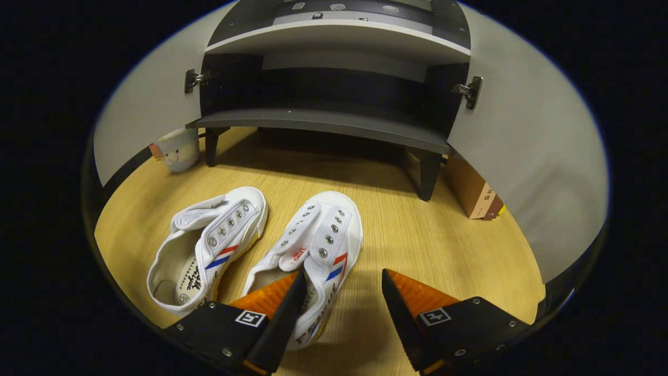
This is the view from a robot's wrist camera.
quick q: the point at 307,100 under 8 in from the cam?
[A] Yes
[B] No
[B]
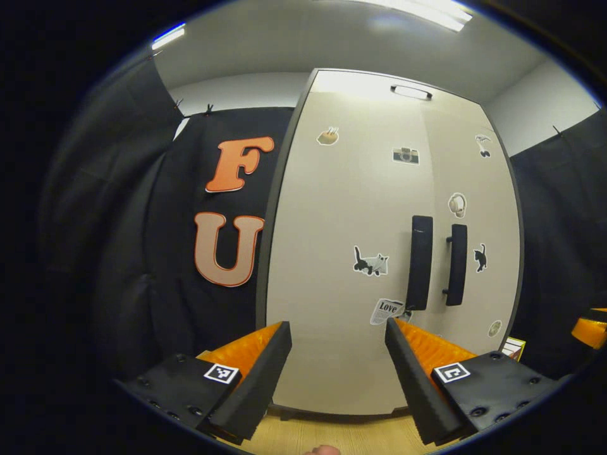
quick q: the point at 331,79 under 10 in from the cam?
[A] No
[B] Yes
[A]
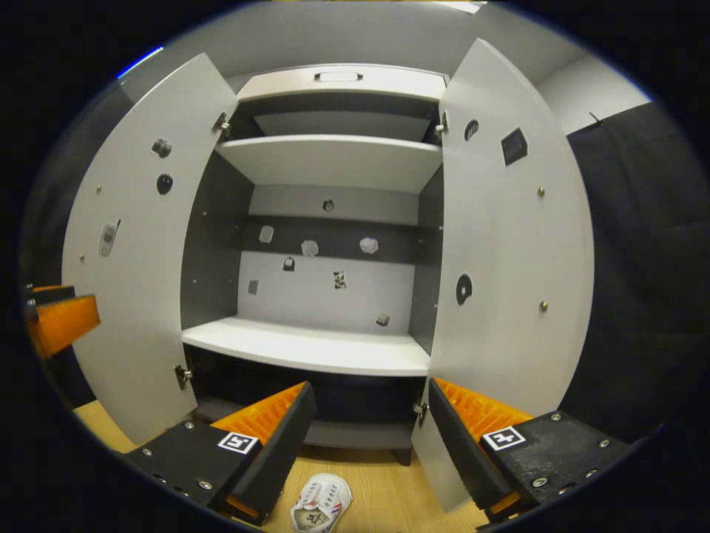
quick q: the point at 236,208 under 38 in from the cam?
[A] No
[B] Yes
[B]
